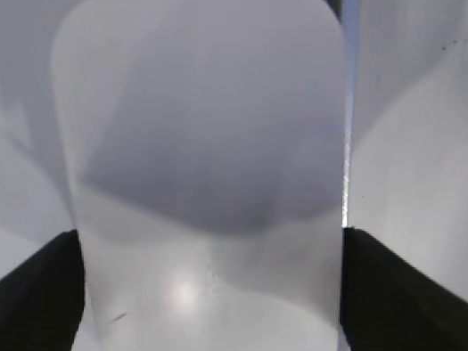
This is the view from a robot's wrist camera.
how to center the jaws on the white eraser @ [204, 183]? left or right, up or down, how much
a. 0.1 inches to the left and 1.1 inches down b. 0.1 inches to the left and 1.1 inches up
b. 0.1 inches to the left and 1.1 inches up
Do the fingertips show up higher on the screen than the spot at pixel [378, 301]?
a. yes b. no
a. yes
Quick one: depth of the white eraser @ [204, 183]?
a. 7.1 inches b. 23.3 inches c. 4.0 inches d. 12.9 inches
c. 4.0 inches
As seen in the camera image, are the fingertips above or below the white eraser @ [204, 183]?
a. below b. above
a. below
